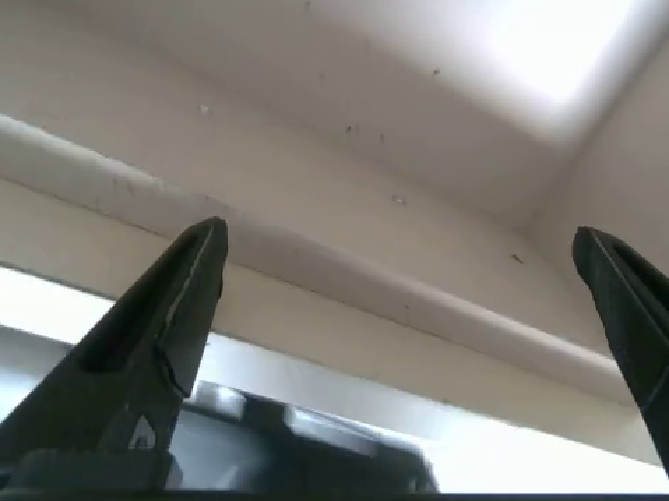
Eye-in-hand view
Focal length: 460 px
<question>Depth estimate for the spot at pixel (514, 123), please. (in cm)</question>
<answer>27.0 cm</answer>
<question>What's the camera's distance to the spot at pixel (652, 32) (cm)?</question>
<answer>23.9 cm</answer>
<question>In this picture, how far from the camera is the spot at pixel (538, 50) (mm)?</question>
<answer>249 mm</answer>
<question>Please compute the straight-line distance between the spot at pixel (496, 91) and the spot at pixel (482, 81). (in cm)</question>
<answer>1.1 cm</answer>
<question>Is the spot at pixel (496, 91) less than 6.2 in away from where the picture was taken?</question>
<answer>no</answer>
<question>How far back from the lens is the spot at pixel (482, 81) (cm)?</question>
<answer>25.7 cm</answer>
